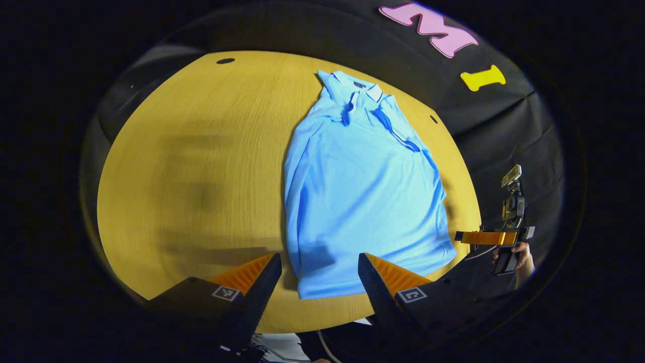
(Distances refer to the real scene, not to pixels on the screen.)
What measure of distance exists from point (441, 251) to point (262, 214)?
0.336m

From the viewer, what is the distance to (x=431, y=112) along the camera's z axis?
2.088 feet

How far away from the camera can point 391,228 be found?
0.226m

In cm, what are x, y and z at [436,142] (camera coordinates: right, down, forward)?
(38.9, -16.9, 46.3)

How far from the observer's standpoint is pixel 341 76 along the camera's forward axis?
0.382m

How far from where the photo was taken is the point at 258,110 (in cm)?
22.6

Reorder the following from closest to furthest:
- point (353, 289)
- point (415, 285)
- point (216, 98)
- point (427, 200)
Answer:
point (415, 285), point (353, 289), point (216, 98), point (427, 200)

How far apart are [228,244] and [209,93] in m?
0.304

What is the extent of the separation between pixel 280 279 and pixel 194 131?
0.838ft

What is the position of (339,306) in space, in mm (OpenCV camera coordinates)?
(17, 179, 154)

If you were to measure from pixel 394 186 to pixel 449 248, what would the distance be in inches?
8.73

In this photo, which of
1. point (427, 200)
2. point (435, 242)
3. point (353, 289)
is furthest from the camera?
point (427, 200)

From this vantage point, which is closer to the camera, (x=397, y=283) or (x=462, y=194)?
(x=397, y=283)

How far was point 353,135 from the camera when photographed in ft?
0.906

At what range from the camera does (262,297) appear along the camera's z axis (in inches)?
2.98

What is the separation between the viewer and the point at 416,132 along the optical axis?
0.377m

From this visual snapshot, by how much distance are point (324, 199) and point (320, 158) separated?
67 mm

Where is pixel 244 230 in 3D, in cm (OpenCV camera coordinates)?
(-8.9, 5.6, 15.5)

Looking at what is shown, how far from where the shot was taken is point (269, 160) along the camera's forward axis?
0.200 metres

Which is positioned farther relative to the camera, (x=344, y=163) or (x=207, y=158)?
(x=344, y=163)

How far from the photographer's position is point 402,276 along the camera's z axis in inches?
3.54

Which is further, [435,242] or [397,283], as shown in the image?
[435,242]

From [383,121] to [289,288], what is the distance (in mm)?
392
